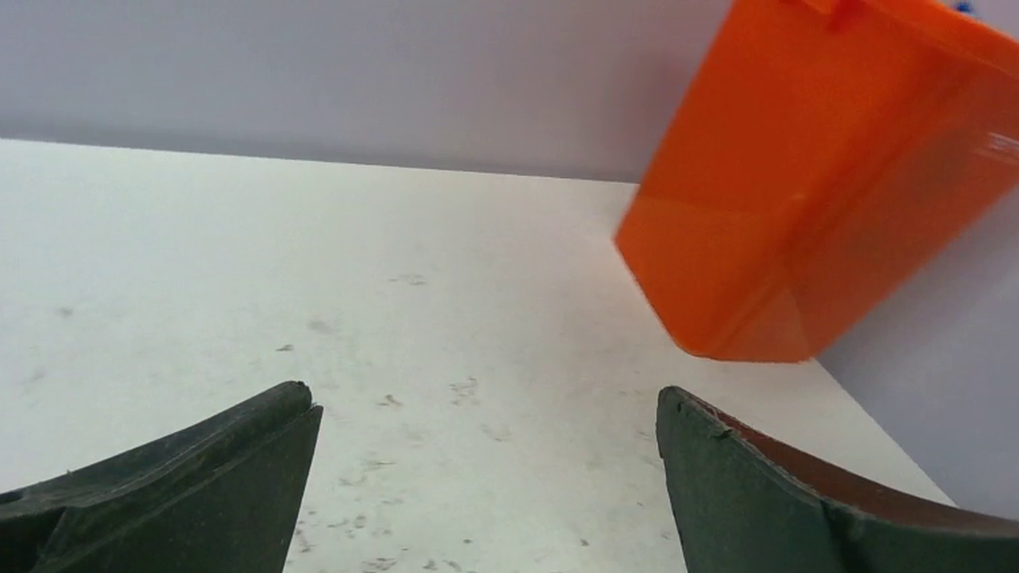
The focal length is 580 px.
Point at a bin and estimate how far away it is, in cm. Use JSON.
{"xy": [871, 113], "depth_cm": 46.2}
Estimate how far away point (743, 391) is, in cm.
65.2
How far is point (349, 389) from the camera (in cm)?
46.3
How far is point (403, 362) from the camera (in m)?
0.503
